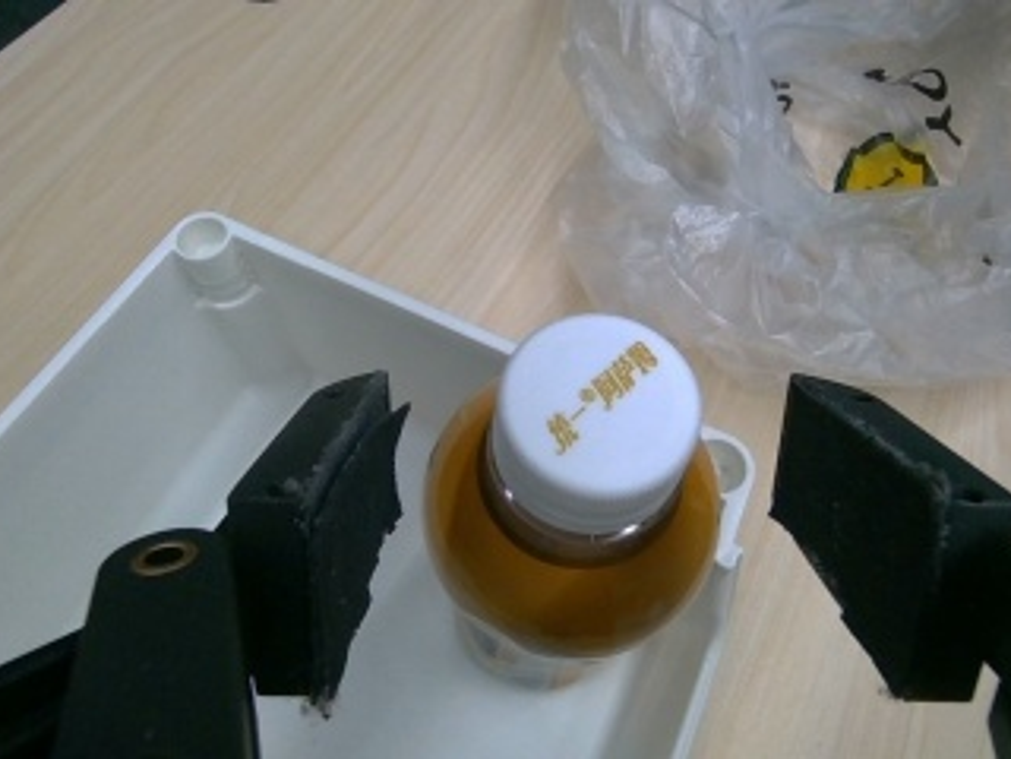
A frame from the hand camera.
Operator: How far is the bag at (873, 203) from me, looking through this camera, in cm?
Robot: 26.3 cm
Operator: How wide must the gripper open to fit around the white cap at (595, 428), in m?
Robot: 0.029 m
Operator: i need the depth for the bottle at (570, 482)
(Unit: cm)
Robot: 9.3 cm
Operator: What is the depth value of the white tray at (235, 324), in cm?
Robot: 24.3 cm
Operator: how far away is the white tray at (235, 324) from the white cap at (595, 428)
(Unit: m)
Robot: 0.188 m
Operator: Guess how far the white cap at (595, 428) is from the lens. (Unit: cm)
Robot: 9.5 cm
